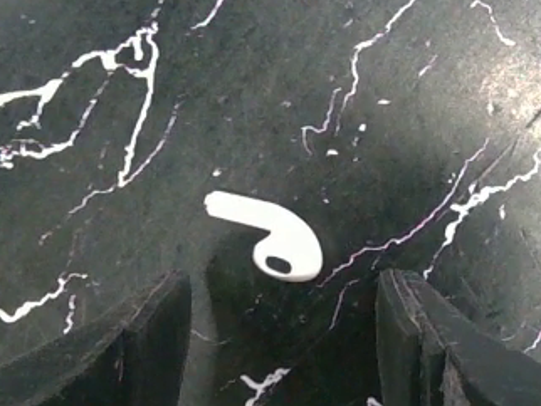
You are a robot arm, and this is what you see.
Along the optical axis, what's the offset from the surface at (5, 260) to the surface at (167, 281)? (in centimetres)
-5.4 cm.
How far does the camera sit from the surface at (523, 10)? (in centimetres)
14.1 cm.
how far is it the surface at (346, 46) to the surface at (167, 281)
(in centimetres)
6.8 cm.
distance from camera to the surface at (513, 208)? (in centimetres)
14.4 cm.
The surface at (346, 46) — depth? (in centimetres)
15.4 cm.
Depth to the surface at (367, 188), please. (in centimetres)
15.4 cm.
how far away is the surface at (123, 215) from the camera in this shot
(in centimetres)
17.4 cm.
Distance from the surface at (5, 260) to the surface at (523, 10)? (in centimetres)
14.7 cm.
